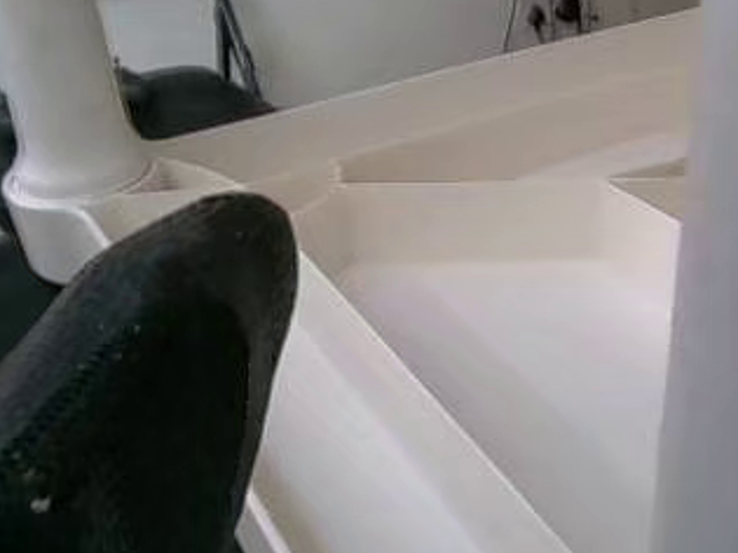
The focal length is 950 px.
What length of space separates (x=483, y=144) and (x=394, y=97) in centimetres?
4.4

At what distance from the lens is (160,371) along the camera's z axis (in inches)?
3.00

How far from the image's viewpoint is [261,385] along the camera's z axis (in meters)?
0.089

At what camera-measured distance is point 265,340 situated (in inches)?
3.58

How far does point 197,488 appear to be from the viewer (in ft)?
0.240

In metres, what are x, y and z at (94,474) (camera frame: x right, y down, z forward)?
(-0.018, 0.013, 0.069)

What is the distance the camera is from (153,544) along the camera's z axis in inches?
2.73

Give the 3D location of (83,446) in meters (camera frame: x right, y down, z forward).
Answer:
(-0.019, 0.011, 0.070)

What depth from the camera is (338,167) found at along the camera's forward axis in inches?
13.95

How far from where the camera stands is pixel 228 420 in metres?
0.080

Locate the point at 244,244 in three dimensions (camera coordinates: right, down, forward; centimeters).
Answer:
(-1.1, -0.3, 9.1)

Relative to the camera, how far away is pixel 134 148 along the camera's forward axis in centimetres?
39.1

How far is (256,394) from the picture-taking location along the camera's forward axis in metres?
0.088
